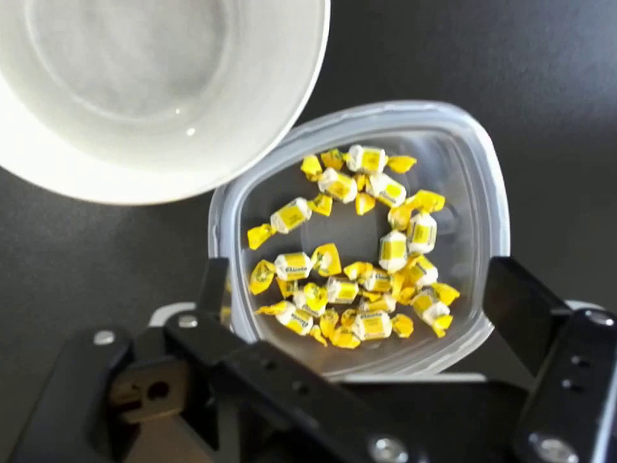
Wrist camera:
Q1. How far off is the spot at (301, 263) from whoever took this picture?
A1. 31 cm

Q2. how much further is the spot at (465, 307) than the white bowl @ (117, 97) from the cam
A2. 9 cm

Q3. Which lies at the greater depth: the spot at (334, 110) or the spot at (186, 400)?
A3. the spot at (334, 110)

